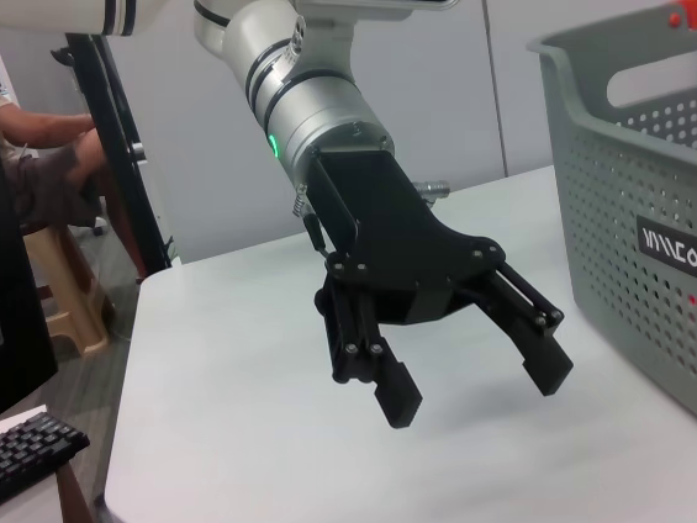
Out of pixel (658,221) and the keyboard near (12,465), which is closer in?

Pixel (658,221)

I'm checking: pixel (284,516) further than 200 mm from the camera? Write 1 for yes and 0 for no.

1

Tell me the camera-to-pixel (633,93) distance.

858 mm

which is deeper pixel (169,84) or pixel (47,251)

Pixel (47,251)

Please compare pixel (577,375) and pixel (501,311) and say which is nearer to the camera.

Pixel (501,311)

